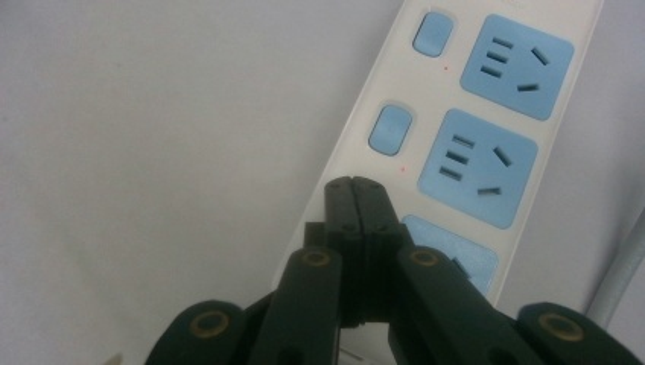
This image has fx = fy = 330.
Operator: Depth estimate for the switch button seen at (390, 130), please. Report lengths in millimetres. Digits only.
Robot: 118
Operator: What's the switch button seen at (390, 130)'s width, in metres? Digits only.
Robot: 0.011
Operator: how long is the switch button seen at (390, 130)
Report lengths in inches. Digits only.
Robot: 0.7
